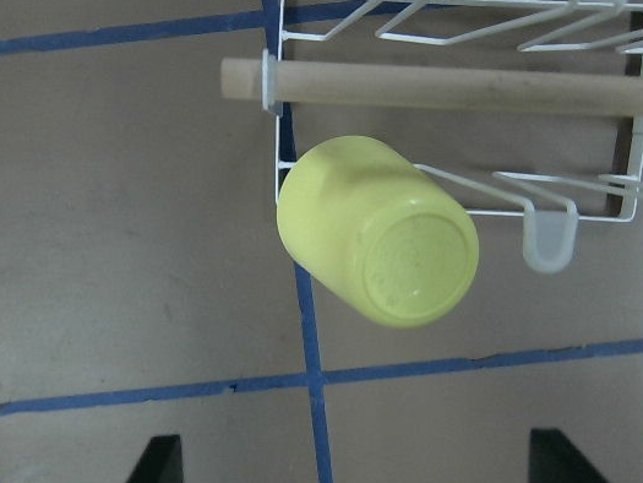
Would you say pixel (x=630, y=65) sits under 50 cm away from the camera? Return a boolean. true
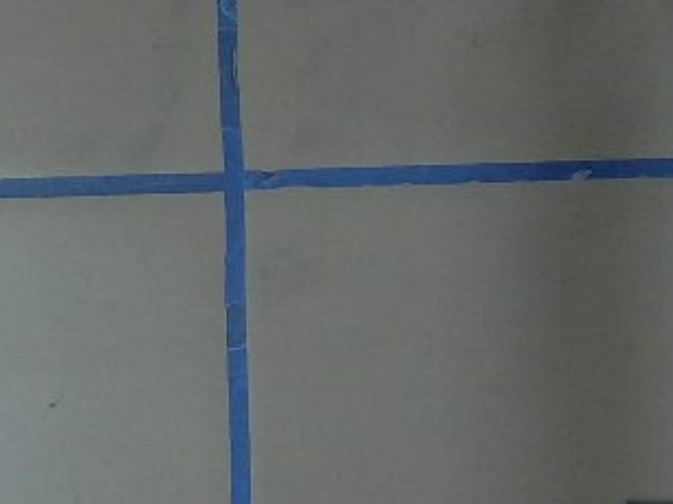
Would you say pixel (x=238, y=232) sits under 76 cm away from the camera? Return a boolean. true
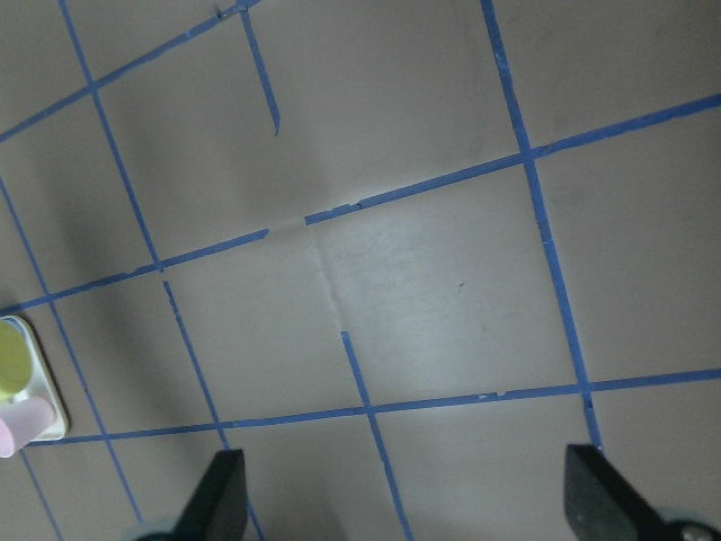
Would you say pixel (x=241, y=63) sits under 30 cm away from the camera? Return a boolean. false
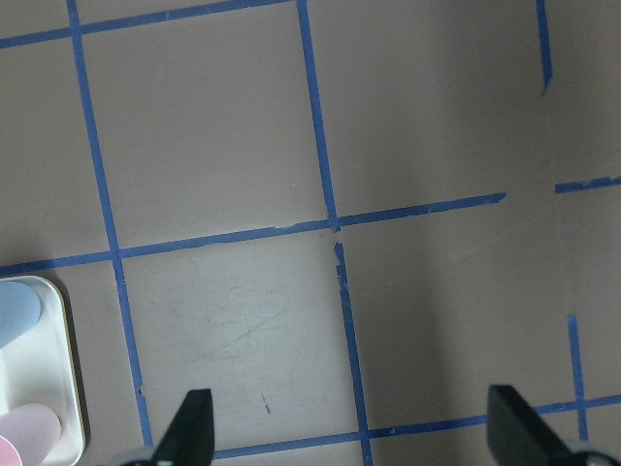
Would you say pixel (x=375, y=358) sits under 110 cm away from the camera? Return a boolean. true
